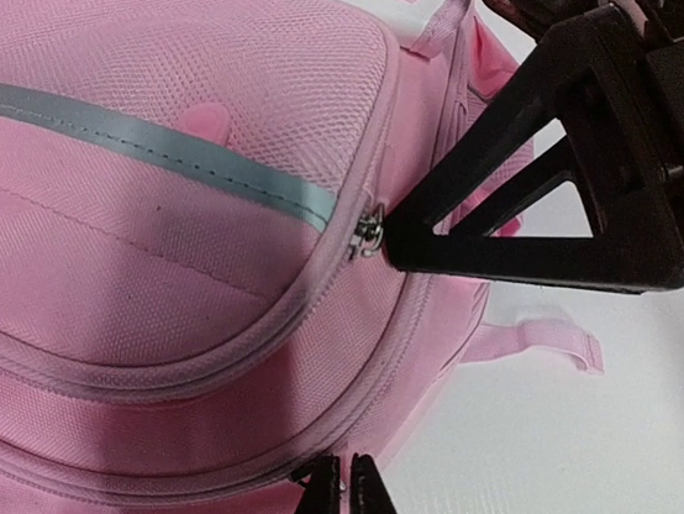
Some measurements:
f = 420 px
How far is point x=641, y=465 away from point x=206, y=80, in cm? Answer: 32.1 cm
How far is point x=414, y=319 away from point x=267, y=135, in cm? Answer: 6.5 cm
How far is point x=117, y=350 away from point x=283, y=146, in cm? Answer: 6.2 cm
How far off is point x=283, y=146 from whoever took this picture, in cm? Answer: 10.2 cm
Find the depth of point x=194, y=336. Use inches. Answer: 3.3 in
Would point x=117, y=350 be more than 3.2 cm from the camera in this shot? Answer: Yes
